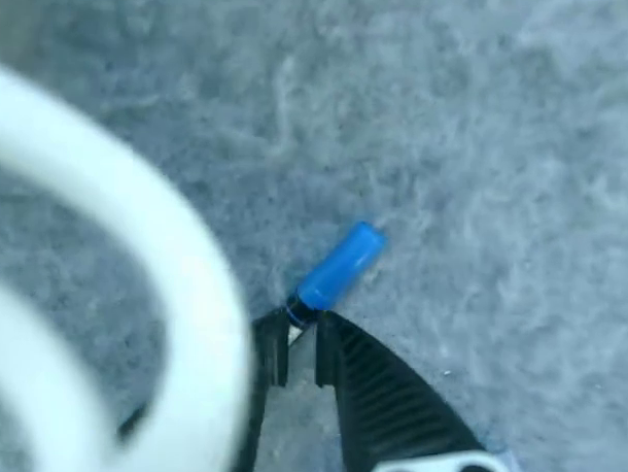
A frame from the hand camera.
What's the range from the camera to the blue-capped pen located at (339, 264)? Its depth is about 119 millimeters.
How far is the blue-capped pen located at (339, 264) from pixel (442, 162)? I'd say 36 millimeters.
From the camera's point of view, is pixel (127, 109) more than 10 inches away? no
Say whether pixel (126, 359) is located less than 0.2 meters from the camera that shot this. yes
